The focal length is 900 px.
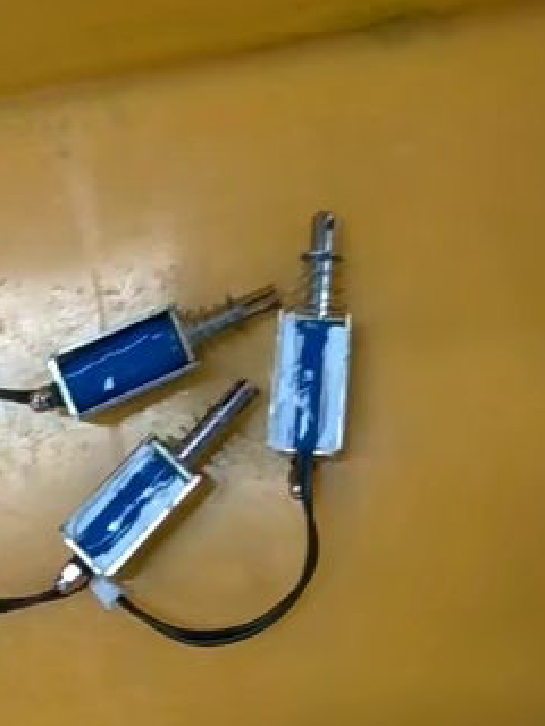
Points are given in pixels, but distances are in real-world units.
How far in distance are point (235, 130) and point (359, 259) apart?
0.041 metres

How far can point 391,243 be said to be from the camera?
0.669 feet

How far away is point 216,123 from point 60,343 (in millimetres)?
61

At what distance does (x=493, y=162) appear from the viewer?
0.672 feet

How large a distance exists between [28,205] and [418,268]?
90 millimetres

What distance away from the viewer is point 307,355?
0.190m

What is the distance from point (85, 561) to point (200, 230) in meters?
0.079

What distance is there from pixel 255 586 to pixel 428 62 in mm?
122

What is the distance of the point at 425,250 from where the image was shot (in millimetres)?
203

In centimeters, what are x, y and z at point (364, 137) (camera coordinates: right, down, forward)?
(2.0, -5.0, 20.6)

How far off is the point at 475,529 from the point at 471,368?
3.5 cm

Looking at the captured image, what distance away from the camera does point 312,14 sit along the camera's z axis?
0.651 feet

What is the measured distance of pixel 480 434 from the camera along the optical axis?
19.9 cm

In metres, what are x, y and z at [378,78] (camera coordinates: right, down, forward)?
(0.023, -0.063, 0.208)

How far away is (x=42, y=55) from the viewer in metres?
0.195

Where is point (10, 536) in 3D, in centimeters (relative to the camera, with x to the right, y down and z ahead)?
(-6.1, 4.0, 20.0)

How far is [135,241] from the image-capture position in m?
0.205

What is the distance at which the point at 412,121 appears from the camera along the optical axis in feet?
0.678
